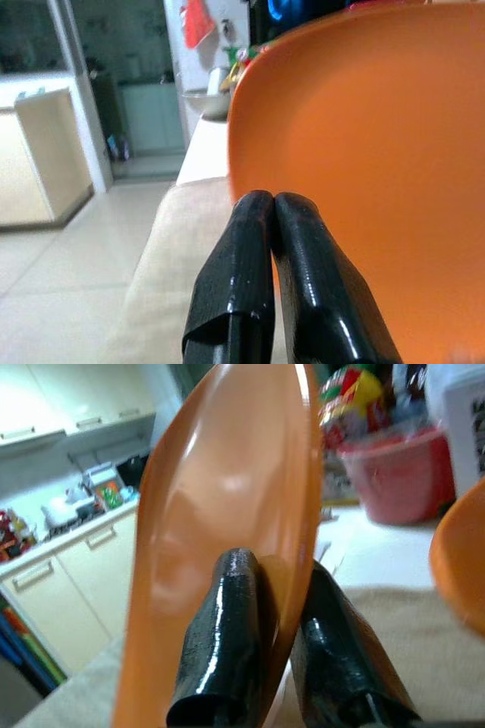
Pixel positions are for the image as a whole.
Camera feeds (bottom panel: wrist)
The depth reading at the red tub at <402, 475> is 10.9 in.
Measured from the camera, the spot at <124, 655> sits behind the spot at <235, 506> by 2.6 in.
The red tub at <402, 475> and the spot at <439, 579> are 5.9 in apart.
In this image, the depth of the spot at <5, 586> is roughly 51.5 in.
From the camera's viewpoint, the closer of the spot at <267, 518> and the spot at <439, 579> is the spot at <267, 518>.
